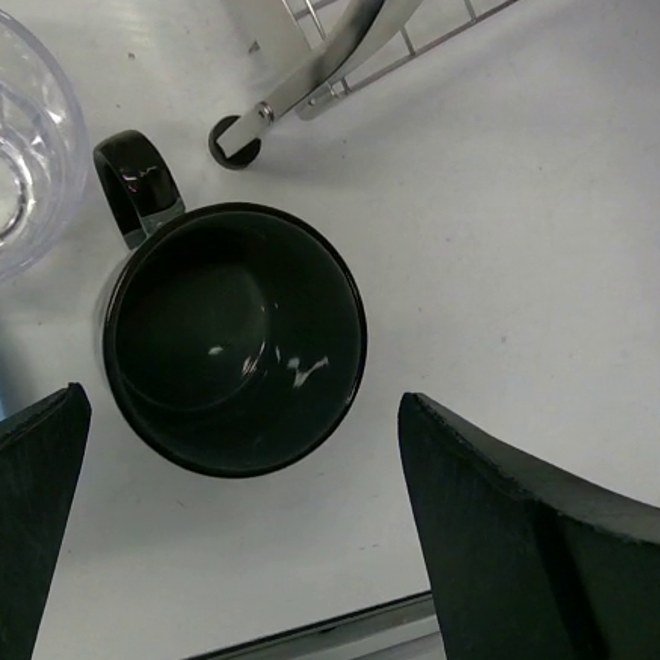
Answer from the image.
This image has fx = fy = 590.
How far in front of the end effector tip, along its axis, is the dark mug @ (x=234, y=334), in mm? Estimated 93 millimeters.
